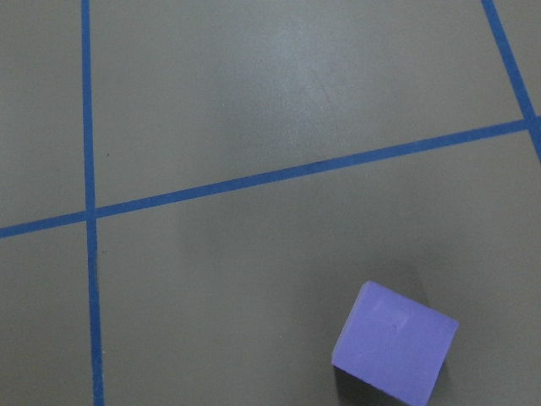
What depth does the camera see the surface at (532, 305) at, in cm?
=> Approximately 29.5 cm.
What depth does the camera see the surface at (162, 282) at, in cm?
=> Approximately 34.3 cm.
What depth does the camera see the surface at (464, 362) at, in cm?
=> Approximately 29.3 cm.
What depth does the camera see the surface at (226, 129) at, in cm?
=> Approximately 36.7 cm.
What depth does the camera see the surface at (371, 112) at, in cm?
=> Approximately 34.8 cm.
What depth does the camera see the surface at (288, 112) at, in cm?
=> Approximately 36.1 cm.
